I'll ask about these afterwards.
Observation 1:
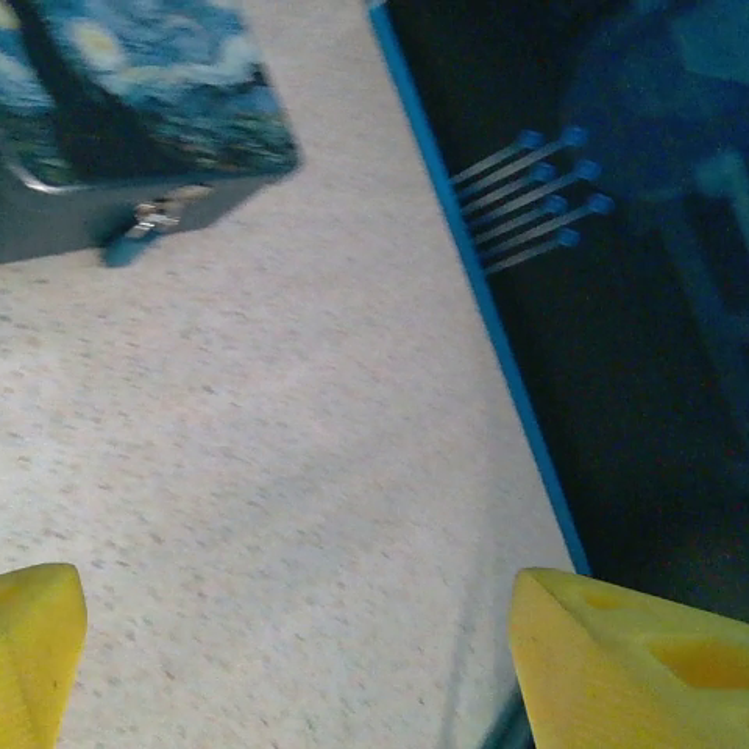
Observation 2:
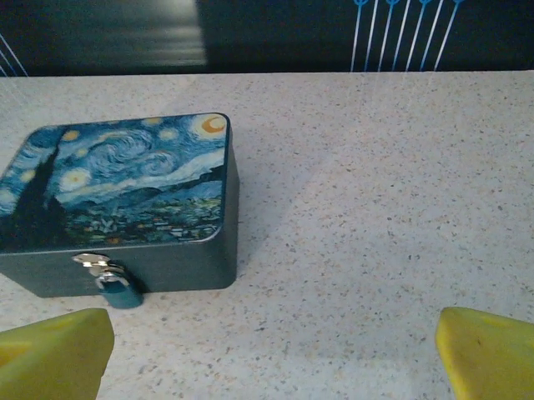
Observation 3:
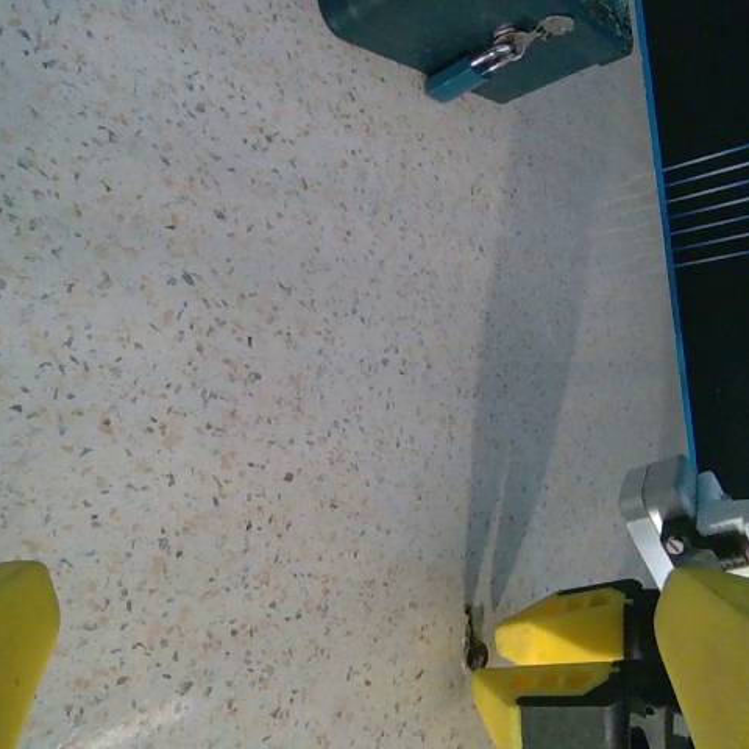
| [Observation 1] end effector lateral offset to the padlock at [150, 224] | 7 centimeters to the left. |
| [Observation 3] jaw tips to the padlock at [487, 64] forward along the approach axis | 26 centimeters. |
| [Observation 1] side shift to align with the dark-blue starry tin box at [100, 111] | 8 centimeters to the left. |
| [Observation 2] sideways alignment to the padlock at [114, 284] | 11 centimeters to the left. |
